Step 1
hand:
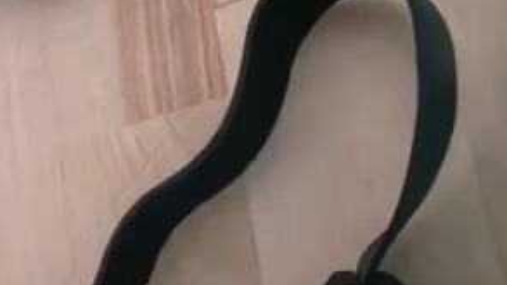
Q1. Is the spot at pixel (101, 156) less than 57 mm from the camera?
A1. No.

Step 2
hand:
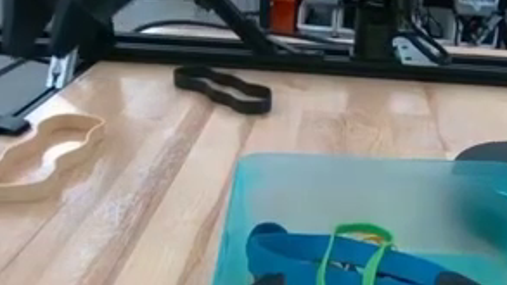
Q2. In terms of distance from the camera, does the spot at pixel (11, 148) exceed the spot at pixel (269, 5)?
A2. No.

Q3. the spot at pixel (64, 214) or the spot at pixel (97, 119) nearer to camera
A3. The spot at pixel (64, 214).

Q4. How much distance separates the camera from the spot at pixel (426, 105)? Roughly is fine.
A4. 630 mm.

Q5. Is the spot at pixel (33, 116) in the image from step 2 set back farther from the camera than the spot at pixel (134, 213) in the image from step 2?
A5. Yes.

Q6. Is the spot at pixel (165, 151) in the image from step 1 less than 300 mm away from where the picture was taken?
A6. Yes.

